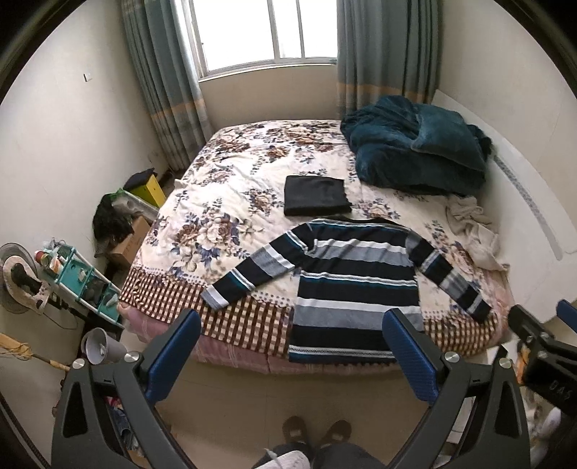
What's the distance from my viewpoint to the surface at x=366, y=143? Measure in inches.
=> 41.7 in.
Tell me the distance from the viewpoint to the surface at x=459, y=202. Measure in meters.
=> 0.898 m.
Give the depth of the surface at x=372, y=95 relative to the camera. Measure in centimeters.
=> 145.2 cm.
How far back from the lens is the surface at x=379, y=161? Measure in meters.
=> 0.961 m.
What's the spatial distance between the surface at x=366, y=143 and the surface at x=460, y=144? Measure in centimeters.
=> 51.4 cm.
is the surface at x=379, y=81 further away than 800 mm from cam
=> Yes.
